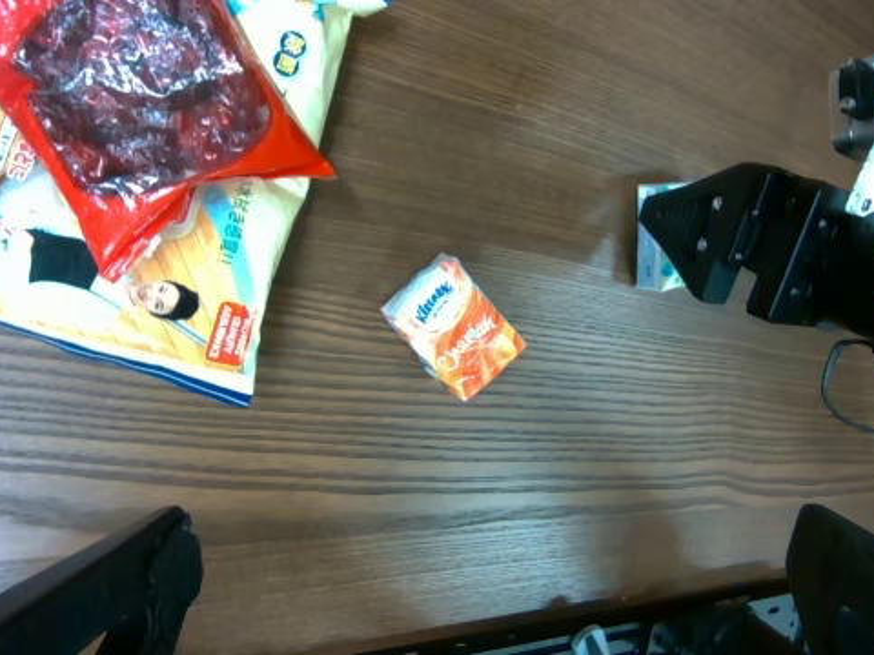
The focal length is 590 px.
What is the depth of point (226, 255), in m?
0.262
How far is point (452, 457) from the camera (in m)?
0.383
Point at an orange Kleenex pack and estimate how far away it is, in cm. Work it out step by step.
Pixel: (443, 315)
Edges: (413, 279), (493, 378)
Size in the image = √((493 - 413)² + (378 - 279)²) = 127 px
Physical size ≈ 7.4 cm
Depth = focal length × physical size / size in the image = 590 × 7.4 / 127 = 34.4 cm
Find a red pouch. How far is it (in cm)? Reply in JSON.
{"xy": [126, 80], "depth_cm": 22.2}
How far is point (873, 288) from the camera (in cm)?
25.2
